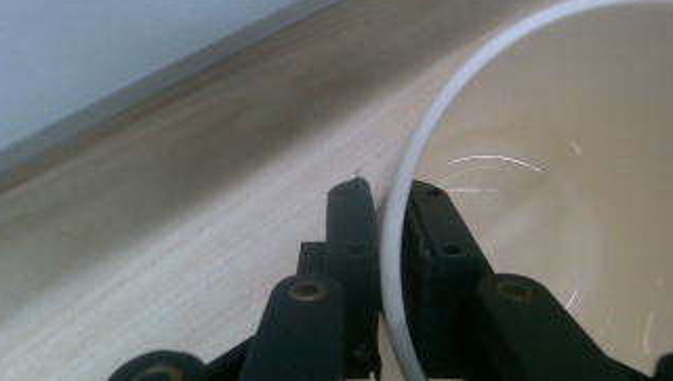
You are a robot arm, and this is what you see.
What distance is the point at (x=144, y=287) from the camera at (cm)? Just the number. 15.3
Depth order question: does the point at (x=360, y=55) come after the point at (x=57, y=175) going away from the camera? Yes
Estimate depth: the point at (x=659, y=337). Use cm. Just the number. 15.0
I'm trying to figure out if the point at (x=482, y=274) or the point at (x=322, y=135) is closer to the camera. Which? point at (x=482, y=274)
